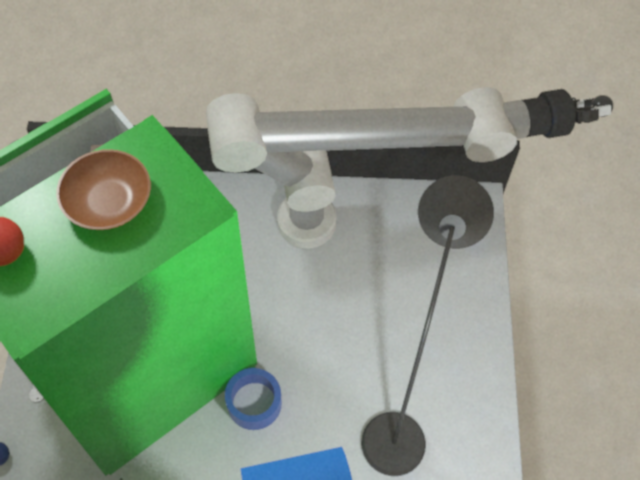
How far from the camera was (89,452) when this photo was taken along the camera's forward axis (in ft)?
4.74

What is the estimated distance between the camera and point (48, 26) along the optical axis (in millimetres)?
2886

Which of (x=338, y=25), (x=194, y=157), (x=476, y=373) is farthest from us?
(x=338, y=25)

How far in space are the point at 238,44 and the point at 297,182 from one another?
137.0 centimetres

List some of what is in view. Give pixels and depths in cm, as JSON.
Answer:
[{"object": "bowl", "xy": [103, 189], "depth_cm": 118.7}]

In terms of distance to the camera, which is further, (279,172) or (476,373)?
(476,373)

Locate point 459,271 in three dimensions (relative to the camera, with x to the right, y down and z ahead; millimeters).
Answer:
(272, 61, 1771)

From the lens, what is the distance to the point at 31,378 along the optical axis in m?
1.14

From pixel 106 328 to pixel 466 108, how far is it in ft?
2.44

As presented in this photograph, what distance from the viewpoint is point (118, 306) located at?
1146 mm

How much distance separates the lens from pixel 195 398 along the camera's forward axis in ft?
5.17

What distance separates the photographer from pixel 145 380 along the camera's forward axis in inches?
54.11

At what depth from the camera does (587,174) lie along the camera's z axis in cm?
264.9

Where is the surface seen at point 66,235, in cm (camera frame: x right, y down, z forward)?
(-32.3, -0.6, 115.8)

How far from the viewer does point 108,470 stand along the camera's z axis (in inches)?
61.05

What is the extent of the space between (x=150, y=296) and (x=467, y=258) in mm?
790

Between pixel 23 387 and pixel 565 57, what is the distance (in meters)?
1.97

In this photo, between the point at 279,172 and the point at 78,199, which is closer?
the point at 78,199
